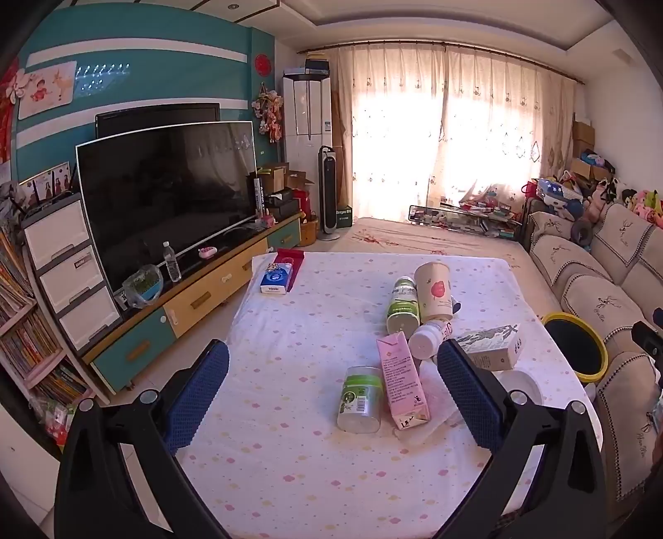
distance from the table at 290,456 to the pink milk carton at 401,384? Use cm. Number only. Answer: 15.3
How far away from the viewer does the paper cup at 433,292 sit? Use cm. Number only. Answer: 36.9
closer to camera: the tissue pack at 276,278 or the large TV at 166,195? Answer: tissue pack
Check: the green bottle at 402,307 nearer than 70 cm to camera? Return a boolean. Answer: true
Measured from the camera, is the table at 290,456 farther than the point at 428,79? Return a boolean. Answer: false
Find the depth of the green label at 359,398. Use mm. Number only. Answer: 254
